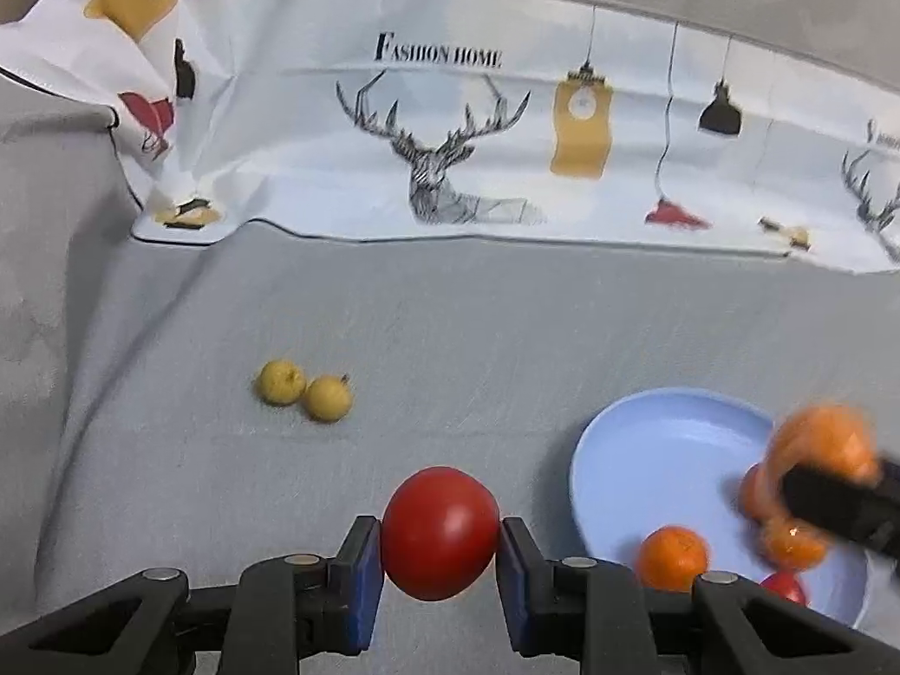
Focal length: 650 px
Query: Suppose a camera move to centre the light blue plate seen at <665, 456> is too large. Which side of centre will the light blue plate seen at <665, 456> end up on, left or right?
Result: left
Query: With col = 1 - int(2 * x / width), which index would the light blue plate seen at <665, 456> get, column 0 or column 1?
Result: column 0
